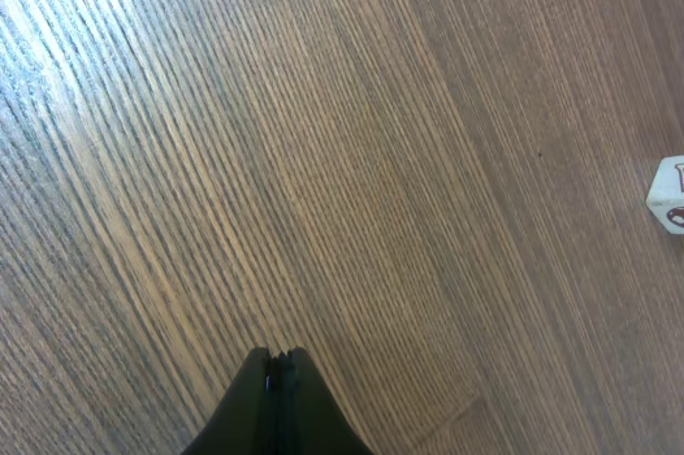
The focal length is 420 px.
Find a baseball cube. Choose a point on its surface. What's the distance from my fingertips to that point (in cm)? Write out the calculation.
Where the fingertips would meet: at (279, 371), depth ≈ 9.5 cm
Baseball cube: at (675, 187), depth ≈ 20.5 cm
Forward = object depth - fingertip depth = 20.5 - 9.5 = 11.0 cm
Right of the fingertips ≈ 19.4 cm
Down from the fingertips ≈ -5.1 cm
Distance = √(forward² + right² + down²) = √(11.0² + 19.4² + (-5.1)²) = 22.9 cm
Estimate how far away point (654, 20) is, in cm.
22.3
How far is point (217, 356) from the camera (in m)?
0.13
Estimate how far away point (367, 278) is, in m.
0.15
